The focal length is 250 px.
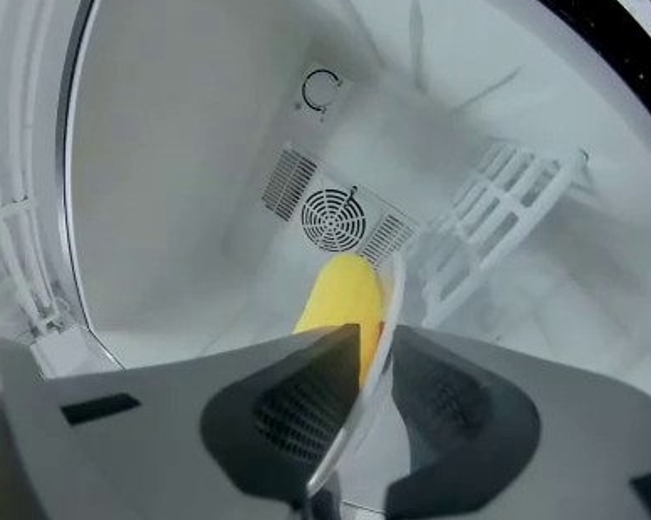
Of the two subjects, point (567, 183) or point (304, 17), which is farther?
point (304, 17)

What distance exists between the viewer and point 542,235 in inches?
8.78

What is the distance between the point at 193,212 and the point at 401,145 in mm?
248

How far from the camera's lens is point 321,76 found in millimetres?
225

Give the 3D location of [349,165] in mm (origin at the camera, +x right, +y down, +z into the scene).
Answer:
(25, -103, 264)

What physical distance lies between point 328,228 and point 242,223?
13.1 centimetres

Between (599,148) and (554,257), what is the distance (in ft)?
0.788

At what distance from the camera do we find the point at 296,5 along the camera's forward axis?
12.6 centimetres

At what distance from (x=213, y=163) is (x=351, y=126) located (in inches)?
6.05

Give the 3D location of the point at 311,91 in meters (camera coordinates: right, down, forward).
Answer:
(-0.022, -0.179, 0.236)

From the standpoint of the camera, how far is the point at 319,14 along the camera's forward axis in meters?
0.120

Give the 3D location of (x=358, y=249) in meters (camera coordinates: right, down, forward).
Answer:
(0.039, -0.012, 0.307)

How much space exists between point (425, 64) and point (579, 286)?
0.851 ft

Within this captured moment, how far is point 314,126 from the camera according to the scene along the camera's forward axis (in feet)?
0.838

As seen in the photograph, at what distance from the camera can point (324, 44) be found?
199 mm

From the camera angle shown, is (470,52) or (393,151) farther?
(393,151)

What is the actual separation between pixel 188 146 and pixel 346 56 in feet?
0.577

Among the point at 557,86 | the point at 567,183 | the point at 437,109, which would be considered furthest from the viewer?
the point at 437,109

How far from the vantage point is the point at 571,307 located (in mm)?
185

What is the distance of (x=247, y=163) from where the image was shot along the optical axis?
300mm

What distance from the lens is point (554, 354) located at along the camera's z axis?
0.183m

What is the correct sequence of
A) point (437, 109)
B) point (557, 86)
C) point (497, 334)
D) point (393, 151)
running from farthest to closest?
1. point (497, 334)
2. point (393, 151)
3. point (437, 109)
4. point (557, 86)

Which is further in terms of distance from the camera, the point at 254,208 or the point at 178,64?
the point at 254,208
